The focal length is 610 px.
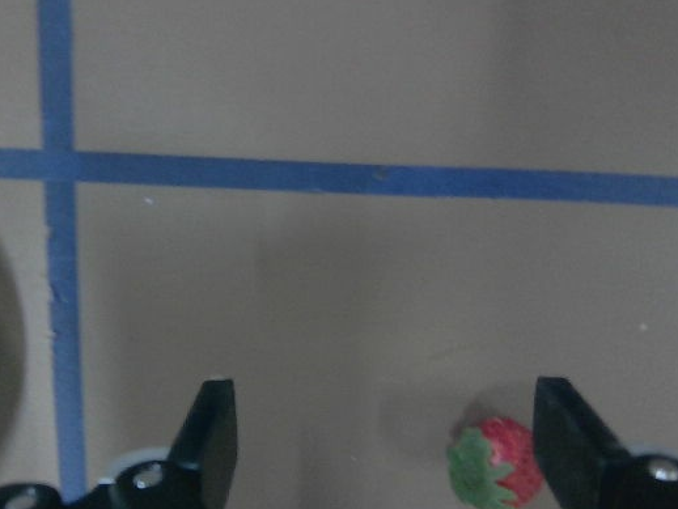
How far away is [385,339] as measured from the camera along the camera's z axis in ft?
0.692

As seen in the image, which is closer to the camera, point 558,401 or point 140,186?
point 558,401

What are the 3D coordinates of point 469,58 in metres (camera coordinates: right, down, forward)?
(0.040, -0.060, 0.186)

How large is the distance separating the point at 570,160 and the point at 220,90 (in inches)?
4.41

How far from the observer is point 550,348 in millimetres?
214

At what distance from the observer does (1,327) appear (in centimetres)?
20.3

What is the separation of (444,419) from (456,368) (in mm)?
20

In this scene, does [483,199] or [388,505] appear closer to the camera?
[483,199]

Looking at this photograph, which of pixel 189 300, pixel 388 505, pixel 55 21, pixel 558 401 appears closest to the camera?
pixel 558 401

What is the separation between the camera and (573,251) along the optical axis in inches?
8.05

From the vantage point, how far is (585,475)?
11.9 cm

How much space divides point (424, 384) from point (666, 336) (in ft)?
0.285

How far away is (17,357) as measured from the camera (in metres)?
0.207

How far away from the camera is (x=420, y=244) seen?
20.2 centimetres

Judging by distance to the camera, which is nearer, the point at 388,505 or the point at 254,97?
the point at 254,97

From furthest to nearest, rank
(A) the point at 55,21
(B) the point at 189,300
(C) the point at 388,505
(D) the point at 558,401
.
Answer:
1. (C) the point at 388,505
2. (B) the point at 189,300
3. (A) the point at 55,21
4. (D) the point at 558,401

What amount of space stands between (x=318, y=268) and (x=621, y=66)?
114mm

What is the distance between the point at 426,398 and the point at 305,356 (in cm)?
4.6

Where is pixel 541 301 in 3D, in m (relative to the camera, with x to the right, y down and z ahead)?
(0.069, 0.016, 0.209)

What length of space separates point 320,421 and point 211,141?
104 mm

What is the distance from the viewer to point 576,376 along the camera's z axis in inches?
8.57

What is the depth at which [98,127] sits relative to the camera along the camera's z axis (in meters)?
0.188

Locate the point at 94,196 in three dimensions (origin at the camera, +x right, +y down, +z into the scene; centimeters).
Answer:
(-7.7, -1.8, 19.3)
